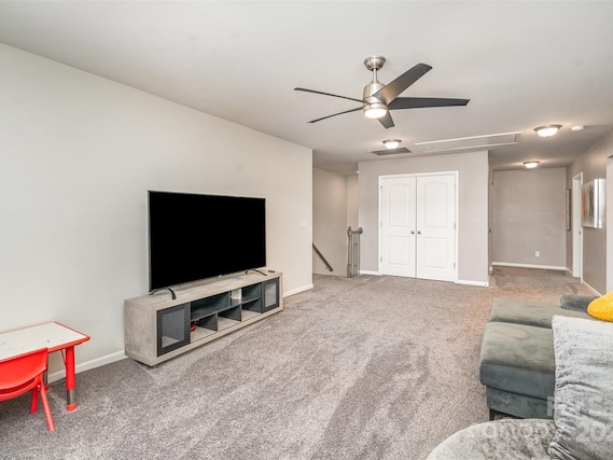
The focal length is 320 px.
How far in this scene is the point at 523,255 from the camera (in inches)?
316

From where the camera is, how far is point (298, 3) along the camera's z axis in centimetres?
184

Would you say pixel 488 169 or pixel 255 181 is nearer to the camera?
pixel 255 181

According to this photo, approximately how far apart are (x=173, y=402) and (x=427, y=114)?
379 centimetres

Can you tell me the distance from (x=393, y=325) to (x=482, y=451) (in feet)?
8.66

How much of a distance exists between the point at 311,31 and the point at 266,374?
2.53 meters

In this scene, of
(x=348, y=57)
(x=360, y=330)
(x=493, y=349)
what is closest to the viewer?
(x=493, y=349)

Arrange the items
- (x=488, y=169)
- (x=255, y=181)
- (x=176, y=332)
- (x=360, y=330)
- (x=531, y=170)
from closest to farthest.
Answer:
(x=176, y=332) < (x=360, y=330) < (x=255, y=181) < (x=488, y=169) < (x=531, y=170)

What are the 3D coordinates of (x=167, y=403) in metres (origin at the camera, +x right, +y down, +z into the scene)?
(-0.94, 1.18, 2.23)

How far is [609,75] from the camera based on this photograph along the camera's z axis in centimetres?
274

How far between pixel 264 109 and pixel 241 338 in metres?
2.48

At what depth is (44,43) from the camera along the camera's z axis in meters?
2.31

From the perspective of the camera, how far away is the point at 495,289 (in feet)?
18.2

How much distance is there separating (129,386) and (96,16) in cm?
251

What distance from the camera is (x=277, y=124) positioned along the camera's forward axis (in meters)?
4.18

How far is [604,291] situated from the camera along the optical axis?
188 inches

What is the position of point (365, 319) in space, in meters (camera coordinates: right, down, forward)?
(0.73, 1.10, 3.97)

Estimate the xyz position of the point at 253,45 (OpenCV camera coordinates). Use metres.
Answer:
(-0.37, -1.30, 2.30)

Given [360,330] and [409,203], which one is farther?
[409,203]

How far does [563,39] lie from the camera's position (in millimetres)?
2183

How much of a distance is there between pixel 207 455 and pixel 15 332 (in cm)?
164

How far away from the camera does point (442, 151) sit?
579 cm

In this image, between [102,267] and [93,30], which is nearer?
[93,30]
